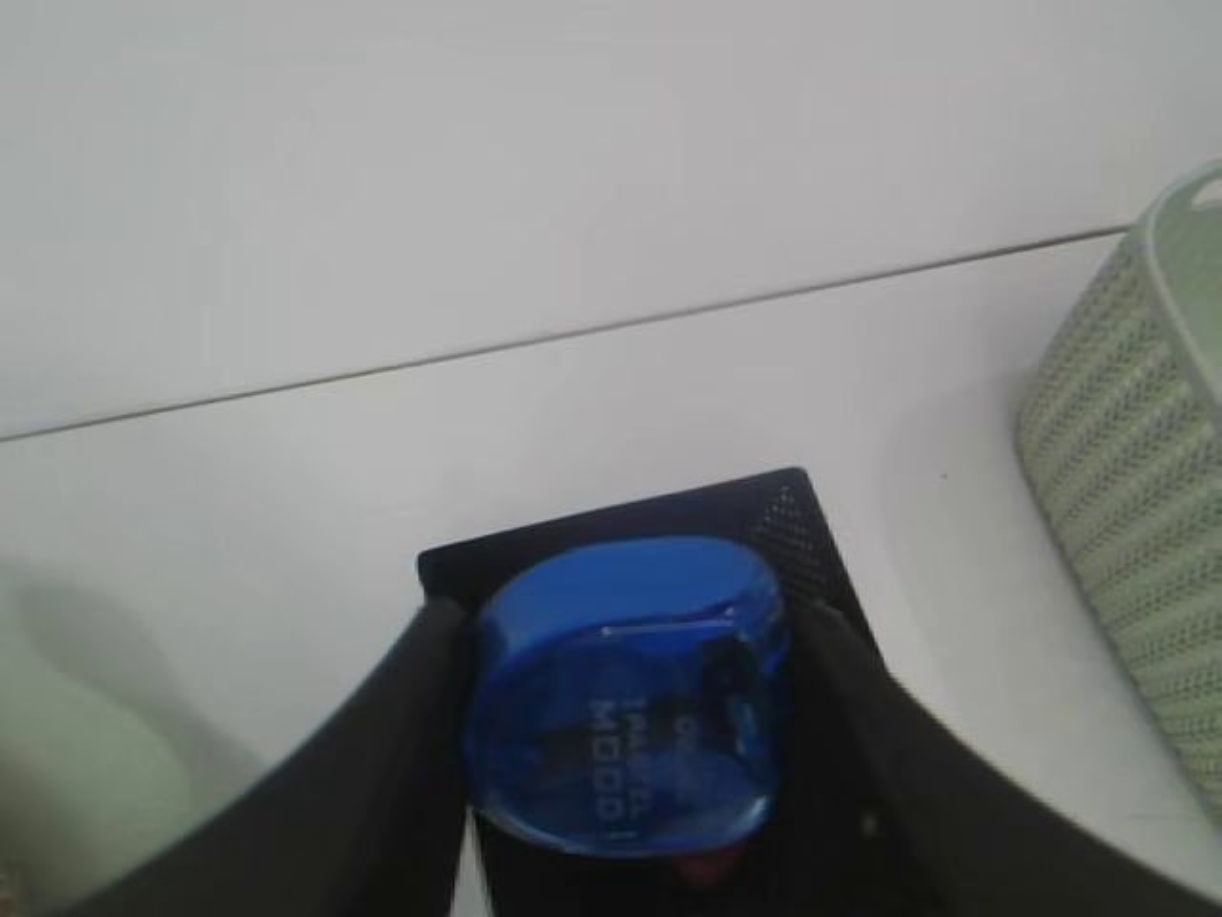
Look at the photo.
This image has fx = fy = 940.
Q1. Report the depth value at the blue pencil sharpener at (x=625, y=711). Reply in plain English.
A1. The camera is 10.2 centimeters from the blue pencil sharpener at (x=625, y=711).

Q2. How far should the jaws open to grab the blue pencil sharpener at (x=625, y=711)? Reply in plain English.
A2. Roughly 3.4 centimeters.

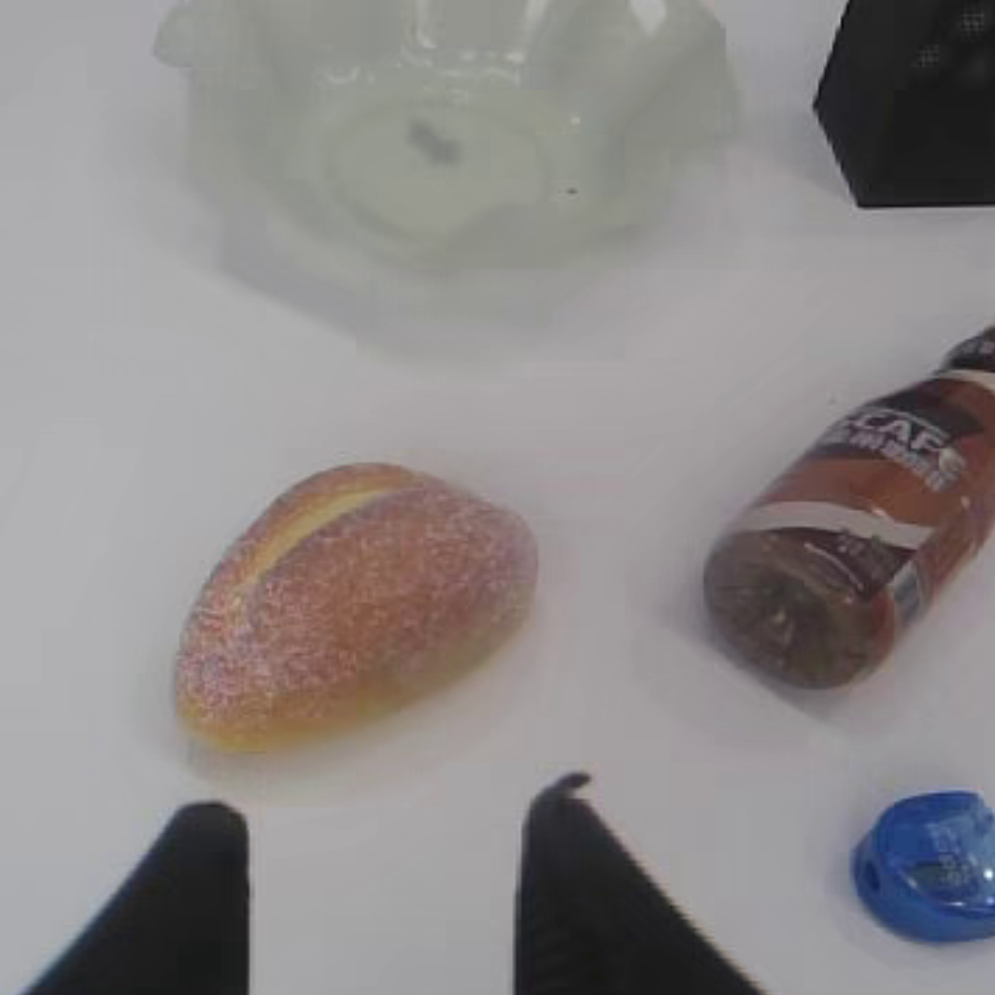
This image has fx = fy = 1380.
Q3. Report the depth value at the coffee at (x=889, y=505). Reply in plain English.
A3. The camera is 38.7 centimeters from the coffee at (x=889, y=505).

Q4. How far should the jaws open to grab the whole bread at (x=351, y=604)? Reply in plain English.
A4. Roughly 6.8 centimeters.

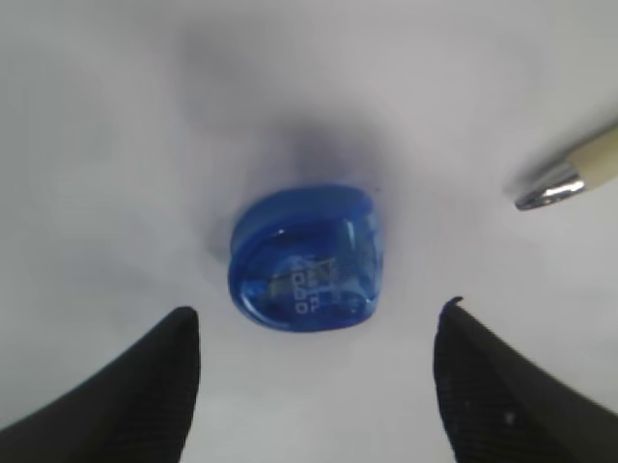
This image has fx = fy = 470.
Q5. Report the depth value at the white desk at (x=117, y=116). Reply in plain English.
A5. The camera is 11.4 centimeters from the white desk at (x=117, y=116).

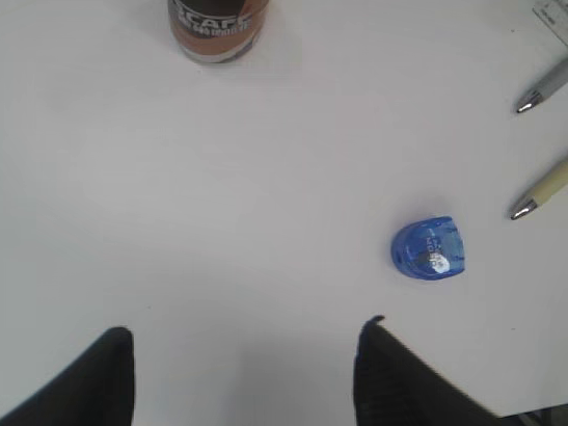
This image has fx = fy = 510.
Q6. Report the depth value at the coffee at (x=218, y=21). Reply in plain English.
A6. The camera is 25.8 centimeters from the coffee at (x=218, y=21).

